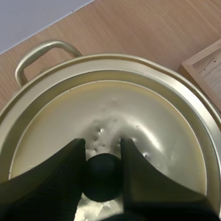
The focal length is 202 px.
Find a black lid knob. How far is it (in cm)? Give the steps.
Location: (104, 175)
Edge pixels: (102, 153), (102, 202)
Span in pixels = 202 − 153 = 49 px
True span ≈ 2.6 cm
Depth = focal length × true span ÷ span in pixels = 202 × 2.6 ÷ 49 = 10.7 cm
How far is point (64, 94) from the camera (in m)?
0.146
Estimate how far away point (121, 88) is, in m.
0.146
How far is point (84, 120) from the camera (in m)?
0.142
